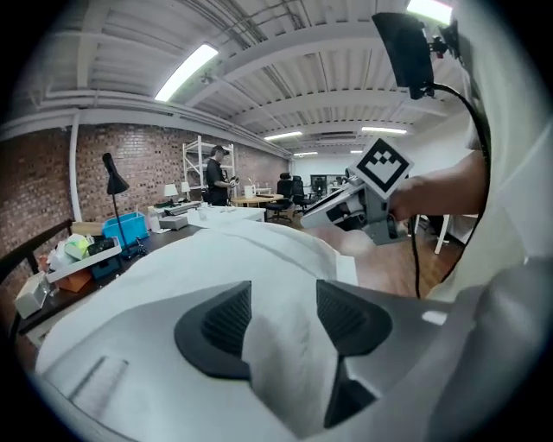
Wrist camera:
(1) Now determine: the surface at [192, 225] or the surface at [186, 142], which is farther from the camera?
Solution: The surface at [186, 142]
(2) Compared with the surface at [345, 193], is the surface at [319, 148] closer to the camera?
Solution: No
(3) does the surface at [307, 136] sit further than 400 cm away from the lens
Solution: Yes
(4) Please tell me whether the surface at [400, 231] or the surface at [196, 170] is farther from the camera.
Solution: The surface at [196, 170]
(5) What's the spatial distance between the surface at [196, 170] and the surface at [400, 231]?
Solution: Approx. 290 cm
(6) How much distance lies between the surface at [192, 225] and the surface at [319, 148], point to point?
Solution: Approx. 602 cm
